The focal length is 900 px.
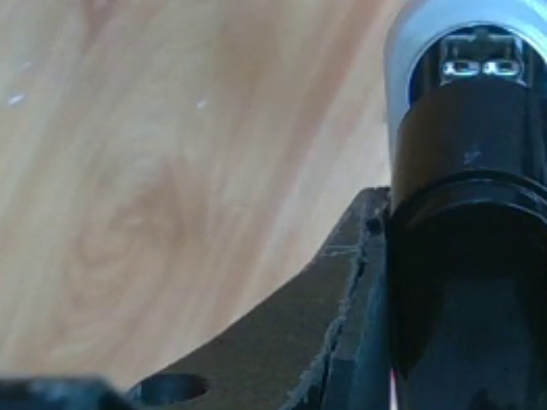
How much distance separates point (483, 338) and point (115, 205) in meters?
0.187

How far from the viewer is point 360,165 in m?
0.315

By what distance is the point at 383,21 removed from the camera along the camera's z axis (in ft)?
1.039

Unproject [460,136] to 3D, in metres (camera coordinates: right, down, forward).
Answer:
(0.026, -0.009, 0.123)

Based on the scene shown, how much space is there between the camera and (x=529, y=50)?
0.152m

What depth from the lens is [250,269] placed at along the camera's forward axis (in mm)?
306

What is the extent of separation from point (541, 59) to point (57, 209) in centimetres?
18.0

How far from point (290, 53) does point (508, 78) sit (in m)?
0.171

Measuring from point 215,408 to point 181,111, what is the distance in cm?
23.4

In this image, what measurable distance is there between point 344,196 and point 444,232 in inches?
7.70

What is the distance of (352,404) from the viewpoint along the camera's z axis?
3.37 inches

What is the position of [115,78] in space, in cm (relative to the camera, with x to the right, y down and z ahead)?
(-4.7, -4.0, 29.7)

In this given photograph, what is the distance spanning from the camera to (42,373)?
11.54 inches

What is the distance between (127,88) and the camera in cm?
29.8

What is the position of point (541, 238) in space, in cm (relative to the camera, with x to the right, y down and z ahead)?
(3.5, 0.5, 11.5)

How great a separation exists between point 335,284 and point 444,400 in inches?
1.58

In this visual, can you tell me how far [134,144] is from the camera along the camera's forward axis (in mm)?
298

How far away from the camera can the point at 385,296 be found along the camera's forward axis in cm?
11.2
